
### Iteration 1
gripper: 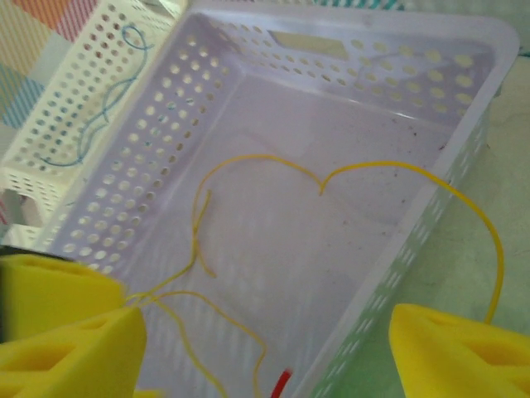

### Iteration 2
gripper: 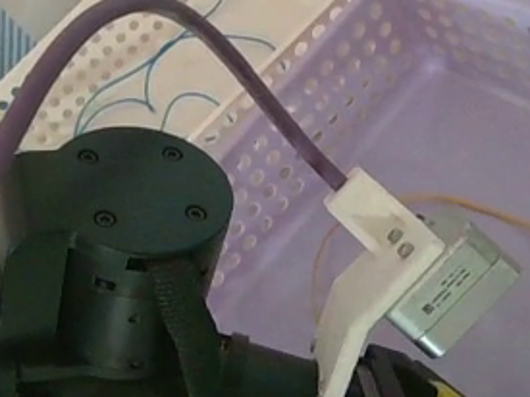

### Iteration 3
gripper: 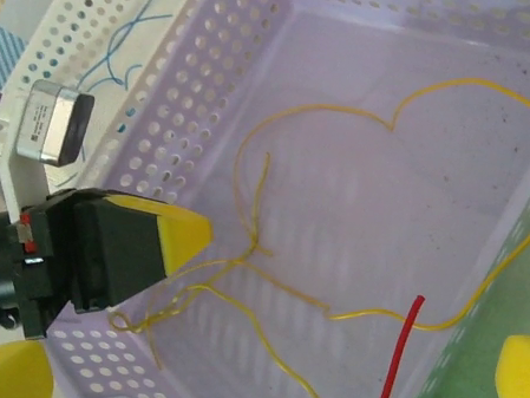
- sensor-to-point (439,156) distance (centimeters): 28.3
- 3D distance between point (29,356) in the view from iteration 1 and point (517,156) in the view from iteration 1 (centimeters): 23.8
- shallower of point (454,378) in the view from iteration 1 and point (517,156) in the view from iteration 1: point (454,378) in the view from iteration 1
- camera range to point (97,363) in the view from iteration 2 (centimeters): 22.5
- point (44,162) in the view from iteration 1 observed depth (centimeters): 46.0
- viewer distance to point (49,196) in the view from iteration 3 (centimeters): 25.5
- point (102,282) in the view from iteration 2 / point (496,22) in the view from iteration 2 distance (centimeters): 27.4
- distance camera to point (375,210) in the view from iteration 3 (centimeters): 29.7
